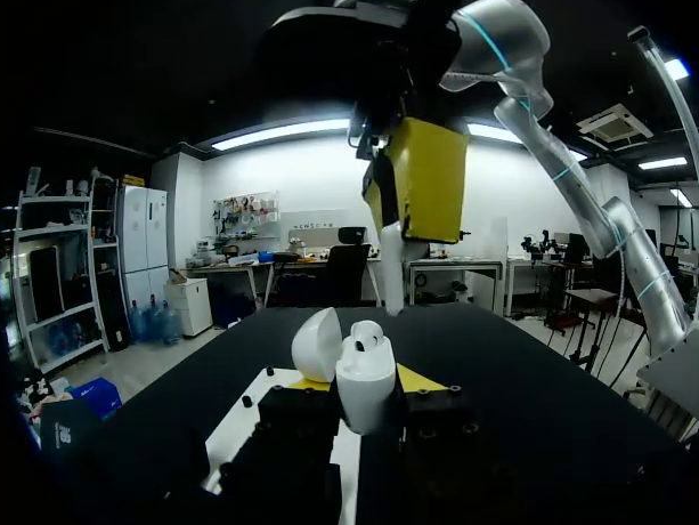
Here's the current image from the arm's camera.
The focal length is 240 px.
Input: Depth to the surface at column 444, row 356, please. (in meters)
Output: 0.37 meters.
Input: Depth to the surface at column 325, row 89, please. (in meters)
Output: 2.52 meters.
Input: Depth to the surface at column 357, row 201, please. (in meters)
Output: 3.11 meters.
Input: Depth to the surface at column 485, row 152, please. (in meters)
Output: 2.86 meters.
Input: Depth to the surface at column 518, row 299, please. (in meters)
Output: 2.90 meters.
Input: Depth to the surface at column 249, row 150, please. (in meters)
Output: 3.26 meters.
